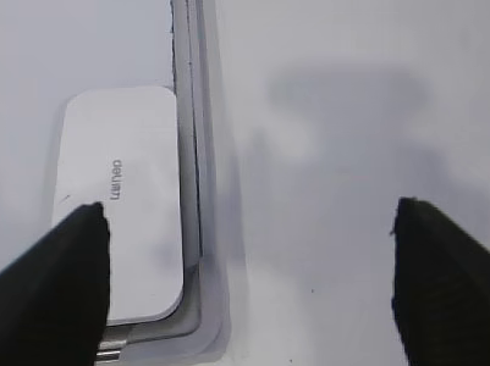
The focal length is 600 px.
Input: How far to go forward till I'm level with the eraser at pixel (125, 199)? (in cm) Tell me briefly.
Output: About 14.4 centimeters along the axis.
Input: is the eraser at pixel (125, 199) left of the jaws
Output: Yes
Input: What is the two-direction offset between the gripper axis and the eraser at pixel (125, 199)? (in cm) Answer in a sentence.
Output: You'd move 5.7 centimeters left and 8.1 centimeters down.
